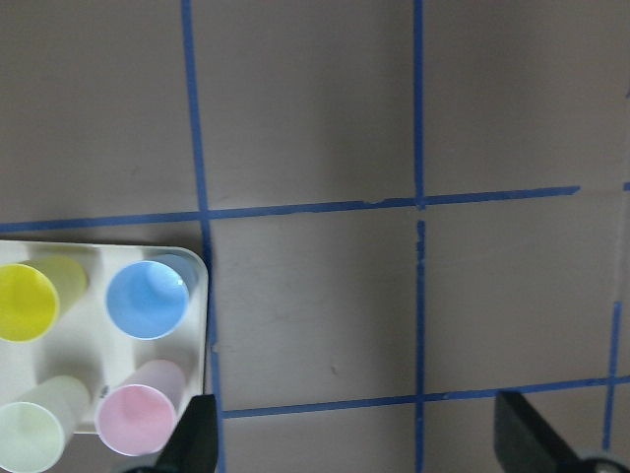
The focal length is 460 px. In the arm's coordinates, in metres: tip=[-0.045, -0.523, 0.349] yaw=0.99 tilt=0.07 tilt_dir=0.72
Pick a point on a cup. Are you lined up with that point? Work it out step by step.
Cup: at (31, 314)
Spot straight below the gripper: (311, 248)
Gap right in the picture ≈ -0.284 m
Gap up in the picture ≈ -0.051 m
Picture right, in the arm's axes = (cos(yaw), sin(yaw)) = (cos(0.99), sin(0.99)) = (0.549, 0.836)
Picture up, in the arm's axes = (-sin(yaw), cos(yaw)) = (-0.836, 0.549)
Move = gap right × picture right + gap up × picture up = -0.284 × (0.549, 0.836) + (-0.051) × (-0.836, 0.549) = (-0.113, -0.265) m
New position = tip + move = (-0.045, -0.523) + (-0.113, -0.265) = (-0.158, -0.788) m
Length of the move = √((-0.113)² + (-0.265)²) = 0.288 m
Lined up (within 0.02 m)? 0.288 ≥ 0.02, so no
